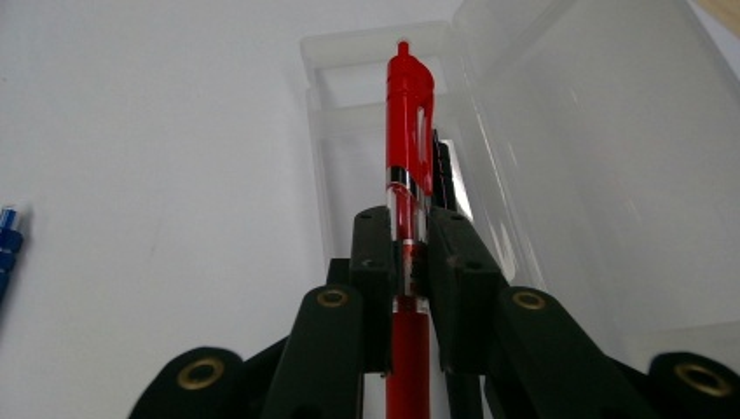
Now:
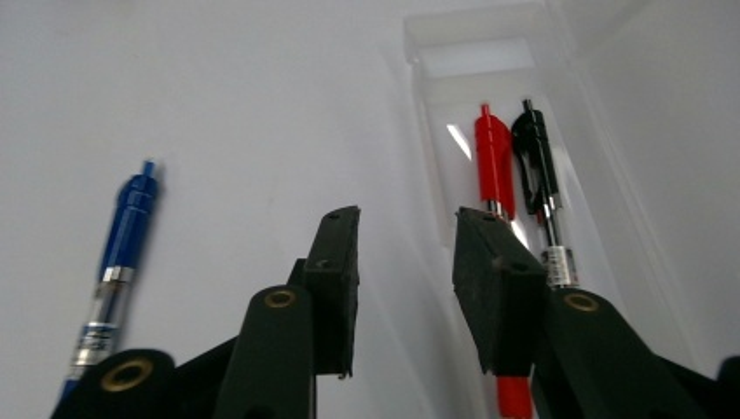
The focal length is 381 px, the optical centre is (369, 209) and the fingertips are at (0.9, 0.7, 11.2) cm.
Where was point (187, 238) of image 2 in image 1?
[55, 295]
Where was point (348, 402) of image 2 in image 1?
out of view
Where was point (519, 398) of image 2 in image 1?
out of view
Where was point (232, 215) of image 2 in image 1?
[109, 267]
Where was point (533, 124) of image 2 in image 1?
[437, 159]
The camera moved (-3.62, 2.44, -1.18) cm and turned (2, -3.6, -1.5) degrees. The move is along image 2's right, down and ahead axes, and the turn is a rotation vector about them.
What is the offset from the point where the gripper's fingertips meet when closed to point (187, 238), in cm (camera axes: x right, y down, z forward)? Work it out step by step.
Same point in image 1: (55, 295)
Lens distortion: small
With the camera's turn undone = (55, 295) rotated by (-2, 3.6, 1.5) degrees = (89, 297)
Parallax in x = 89 − 187 = -98 px
Pixels from centre = 89 − 369 = -280 px
Depth = (focal length × move right − pixels from centre × move ahead) ÷ parallax = (381 × (-3.62) − (-280) × (-1.18)) ÷ (-98) = (-1379.22 − 330.4) ÷ (-98) = -1709.62 ÷ (-98) = 17.4 cm
Right of the camera = (x − centre x) × depth ÷ focal length = (187 − 369) × 17.4 ÷ 381 = -8.3 cm
Down from the camera = (y − centre y) × depth ÷ focal length = (238 − 209) × 17.4 ÷ 381 = 1.3 cm
Offset = (right, down, depth) − fingertips = (-8.3, 1.3, 17.4) − (0.9, 0.7, 11.2) = (-9.2, 0.6, 6.2) cm
Between the fingers? no
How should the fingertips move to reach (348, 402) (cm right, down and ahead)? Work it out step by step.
Same point in image 1: out of view, so can't triangulate
Depth ≈ 14.1 cm
Right of the camera = (x − centre x) × depth ÷ focal length = (348 − 369) × 14.1 ÷ 381 = -0.8 cm
Down from the camera = (y − centre y) × depth ÷ focal length = (402 − 209) × 14.1 ÷ 381 = 7.1 cm
Offset = (right, down, depth) − fingertips = (-0.8, 7.1, 14.1) − (0.9, 0.7, 11.2) = (-1.7, 6.4, 2.9) cm
Between the fingers? no
